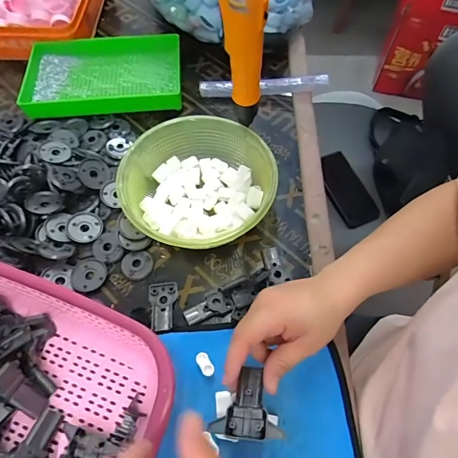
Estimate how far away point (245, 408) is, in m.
0.280
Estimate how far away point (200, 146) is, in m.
0.430
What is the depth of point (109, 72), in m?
0.557
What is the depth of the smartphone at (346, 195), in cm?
73.0
